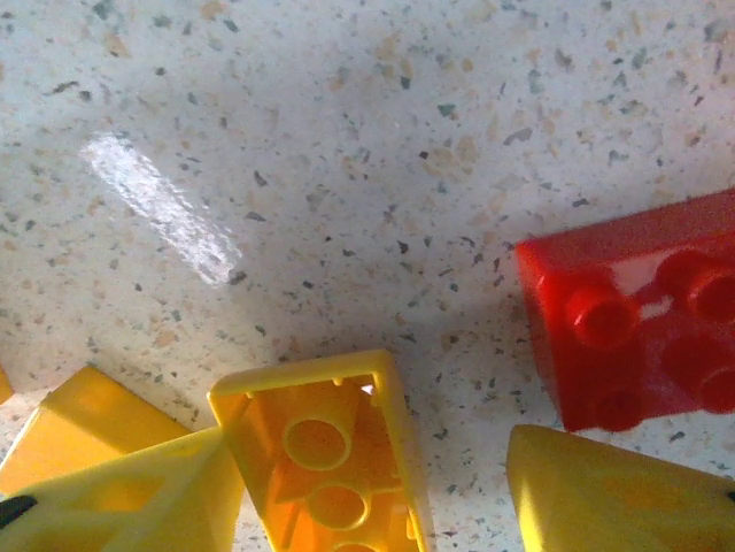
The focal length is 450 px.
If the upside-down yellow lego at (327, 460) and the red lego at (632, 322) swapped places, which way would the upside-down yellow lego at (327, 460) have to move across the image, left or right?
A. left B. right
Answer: B
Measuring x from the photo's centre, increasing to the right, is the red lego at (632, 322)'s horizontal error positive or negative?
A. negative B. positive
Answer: B
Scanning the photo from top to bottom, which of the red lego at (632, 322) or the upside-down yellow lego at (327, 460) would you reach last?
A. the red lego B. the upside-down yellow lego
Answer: B
